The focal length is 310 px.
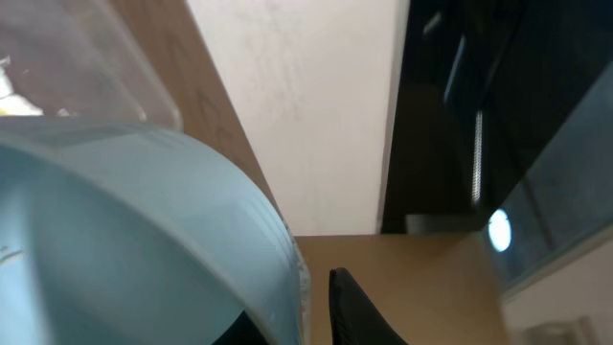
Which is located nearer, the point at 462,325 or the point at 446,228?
the point at 462,325

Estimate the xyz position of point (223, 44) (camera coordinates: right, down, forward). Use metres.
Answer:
(-0.158, -0.239, 0.576)

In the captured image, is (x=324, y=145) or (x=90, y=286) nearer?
(x=90, y=286)

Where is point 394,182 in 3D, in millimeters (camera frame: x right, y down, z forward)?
(285, 31, 1039)

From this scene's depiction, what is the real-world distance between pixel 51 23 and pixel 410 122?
75.7cm

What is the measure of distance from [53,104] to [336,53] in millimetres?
456

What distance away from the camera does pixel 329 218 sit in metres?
1.149

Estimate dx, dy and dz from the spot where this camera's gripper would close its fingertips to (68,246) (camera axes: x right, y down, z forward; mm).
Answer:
(-86, -7, 16)

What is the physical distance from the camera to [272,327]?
67mm

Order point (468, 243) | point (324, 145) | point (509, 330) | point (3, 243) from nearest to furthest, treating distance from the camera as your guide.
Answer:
point (3, 243) < point (324, 145) < point (509, 330) < point (468, 243)

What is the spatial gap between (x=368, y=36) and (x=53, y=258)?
1.872ft

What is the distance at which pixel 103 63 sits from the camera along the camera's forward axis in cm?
33.6

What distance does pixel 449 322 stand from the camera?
1093 millimetres

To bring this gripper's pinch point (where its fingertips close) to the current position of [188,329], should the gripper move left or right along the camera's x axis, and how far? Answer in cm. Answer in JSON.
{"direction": "left", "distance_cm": 4.8}

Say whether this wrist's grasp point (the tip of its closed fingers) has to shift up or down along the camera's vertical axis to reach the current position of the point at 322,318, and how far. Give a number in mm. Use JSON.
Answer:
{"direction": "down", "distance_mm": 490}

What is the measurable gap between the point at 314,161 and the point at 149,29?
0.531m

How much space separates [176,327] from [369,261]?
118.1 centimetres

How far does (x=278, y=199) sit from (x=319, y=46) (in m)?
0.575

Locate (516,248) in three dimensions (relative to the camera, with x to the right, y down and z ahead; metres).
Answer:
(0.838, 0.304, 1.242)

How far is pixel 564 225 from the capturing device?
118.1 cm

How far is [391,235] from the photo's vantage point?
1.291 meters

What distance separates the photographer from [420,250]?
1250 mm

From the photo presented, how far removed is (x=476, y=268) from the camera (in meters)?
1.199

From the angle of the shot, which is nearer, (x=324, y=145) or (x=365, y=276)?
(x=324, y=145)

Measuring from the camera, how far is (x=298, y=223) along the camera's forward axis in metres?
1.187

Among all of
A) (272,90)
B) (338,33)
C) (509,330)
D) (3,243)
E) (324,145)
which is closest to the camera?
(3,243)

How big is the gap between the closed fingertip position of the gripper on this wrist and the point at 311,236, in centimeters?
120.5
